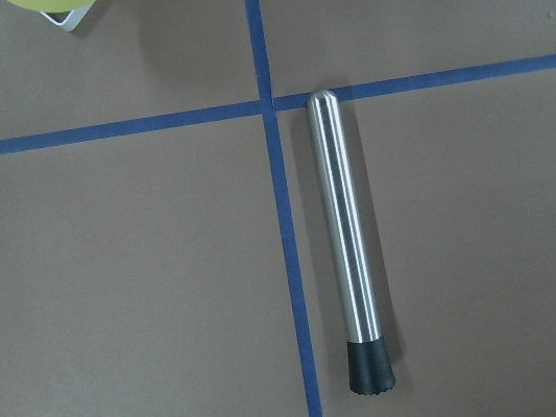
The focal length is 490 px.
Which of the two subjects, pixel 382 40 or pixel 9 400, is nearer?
pixel 382 40

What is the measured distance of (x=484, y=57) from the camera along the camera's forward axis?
339 mm

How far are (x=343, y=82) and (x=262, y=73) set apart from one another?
58mm

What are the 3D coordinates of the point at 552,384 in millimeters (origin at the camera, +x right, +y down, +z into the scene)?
(203, 130, 353)

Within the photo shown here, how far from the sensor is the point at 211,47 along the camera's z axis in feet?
1.13

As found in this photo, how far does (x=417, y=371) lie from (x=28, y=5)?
1.117 feet

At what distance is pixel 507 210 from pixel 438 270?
0.07 meters

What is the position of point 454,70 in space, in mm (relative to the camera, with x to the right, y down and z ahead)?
(126, -99, 340)

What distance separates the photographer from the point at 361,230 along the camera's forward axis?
33.7cm

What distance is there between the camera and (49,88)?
34.8cm

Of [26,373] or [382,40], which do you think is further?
[26,373]

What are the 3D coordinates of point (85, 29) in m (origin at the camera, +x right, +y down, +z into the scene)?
(-0.136, -0.126, 0.344)

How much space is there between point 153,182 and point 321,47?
0.15m

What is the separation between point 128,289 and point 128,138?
109 millimetres

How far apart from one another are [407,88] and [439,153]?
52mm

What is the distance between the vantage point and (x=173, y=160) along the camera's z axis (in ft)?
1.15

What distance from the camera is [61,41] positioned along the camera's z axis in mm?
345

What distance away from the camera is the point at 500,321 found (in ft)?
1.15

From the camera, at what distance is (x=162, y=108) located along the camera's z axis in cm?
34.7

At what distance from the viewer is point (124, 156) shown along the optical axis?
0.35 metres
